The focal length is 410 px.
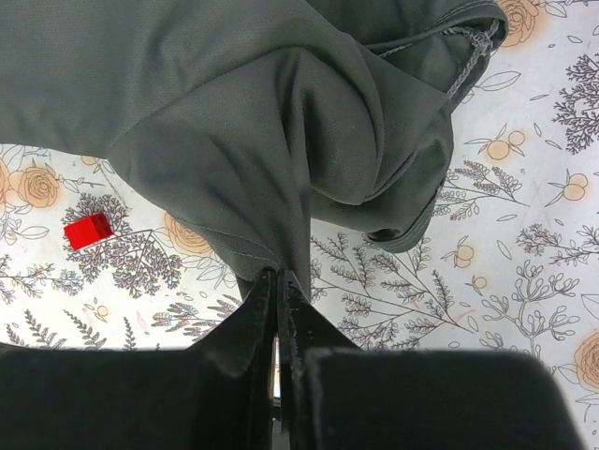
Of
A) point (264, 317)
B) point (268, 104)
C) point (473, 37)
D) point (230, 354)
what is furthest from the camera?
point (473, 37)

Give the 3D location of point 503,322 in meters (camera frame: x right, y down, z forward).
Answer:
(0.121, 0.058, 0.244)

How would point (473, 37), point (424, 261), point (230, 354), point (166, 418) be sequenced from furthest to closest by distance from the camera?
point (424, 261) → point (473, 37) → point (230, 354) → point (166, 418)

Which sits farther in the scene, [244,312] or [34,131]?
[34,131]

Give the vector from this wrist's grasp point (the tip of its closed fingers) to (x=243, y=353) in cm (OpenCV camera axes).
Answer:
(-0.2, 0.4, -7.4)

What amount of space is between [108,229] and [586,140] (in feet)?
0.92

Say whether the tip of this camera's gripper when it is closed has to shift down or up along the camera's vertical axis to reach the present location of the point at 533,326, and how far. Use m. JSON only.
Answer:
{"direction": "down", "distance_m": 0.040}

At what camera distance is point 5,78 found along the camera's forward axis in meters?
0.21

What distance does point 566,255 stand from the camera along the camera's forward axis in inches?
9.25

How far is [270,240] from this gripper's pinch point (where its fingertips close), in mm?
19

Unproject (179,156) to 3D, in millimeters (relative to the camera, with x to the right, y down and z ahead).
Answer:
(-52, -30, 172)

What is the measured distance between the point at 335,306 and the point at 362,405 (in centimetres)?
22.3

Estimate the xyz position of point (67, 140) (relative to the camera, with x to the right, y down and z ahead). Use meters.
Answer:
(-0.131, -0.048, 0.221)

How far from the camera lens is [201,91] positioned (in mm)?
176

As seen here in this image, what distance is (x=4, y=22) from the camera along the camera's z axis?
20.1 cm

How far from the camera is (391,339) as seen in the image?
251mm

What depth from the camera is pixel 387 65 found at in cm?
20.0

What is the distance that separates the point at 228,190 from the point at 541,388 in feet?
0.47

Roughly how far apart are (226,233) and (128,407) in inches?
5.36

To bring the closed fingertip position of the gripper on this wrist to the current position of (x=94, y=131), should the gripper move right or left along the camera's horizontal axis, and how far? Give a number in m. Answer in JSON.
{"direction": "left", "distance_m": 0.104}

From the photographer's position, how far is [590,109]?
221 millimetres

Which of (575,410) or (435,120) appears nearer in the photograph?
(435,120)

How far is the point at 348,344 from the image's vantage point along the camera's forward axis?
0.08 meters

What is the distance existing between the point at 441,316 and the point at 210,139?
0.17 m

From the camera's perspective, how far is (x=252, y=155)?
0.17 m

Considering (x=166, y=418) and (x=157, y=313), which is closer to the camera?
(x=166, y=418)

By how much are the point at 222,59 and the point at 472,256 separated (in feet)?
0.57
